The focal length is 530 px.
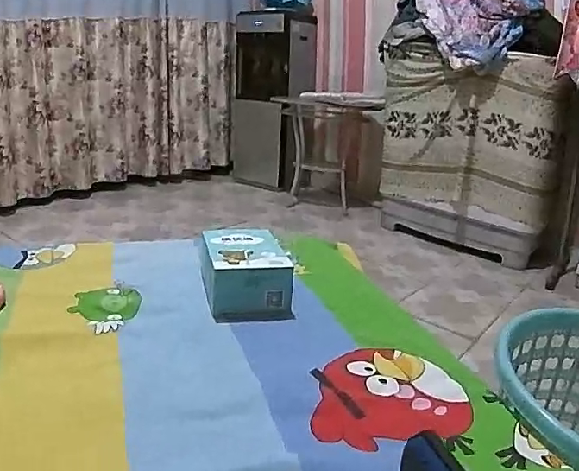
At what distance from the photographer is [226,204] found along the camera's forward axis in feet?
8.919

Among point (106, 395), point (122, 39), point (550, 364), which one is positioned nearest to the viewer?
point (106, 395)

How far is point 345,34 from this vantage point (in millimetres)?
2929

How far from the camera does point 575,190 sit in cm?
211.5

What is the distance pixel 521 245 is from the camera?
83.07 inches

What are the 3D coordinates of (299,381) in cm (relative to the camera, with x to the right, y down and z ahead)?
(0.9, 10.4, 37.7)

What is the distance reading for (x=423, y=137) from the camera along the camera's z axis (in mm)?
2269

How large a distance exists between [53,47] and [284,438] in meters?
2.595

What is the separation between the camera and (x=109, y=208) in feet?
8.293

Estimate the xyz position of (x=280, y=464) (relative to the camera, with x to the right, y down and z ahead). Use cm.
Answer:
(-0.1, 12.9, 28.5)

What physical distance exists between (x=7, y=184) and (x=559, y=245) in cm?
262.9

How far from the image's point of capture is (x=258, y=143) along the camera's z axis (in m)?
3.104

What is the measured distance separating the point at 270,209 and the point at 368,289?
2139 millimetres

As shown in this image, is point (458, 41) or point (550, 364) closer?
point (550, 364)

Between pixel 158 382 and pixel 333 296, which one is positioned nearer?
pixel 158 382

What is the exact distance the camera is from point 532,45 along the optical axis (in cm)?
203.7

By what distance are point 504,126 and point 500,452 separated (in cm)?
196.5
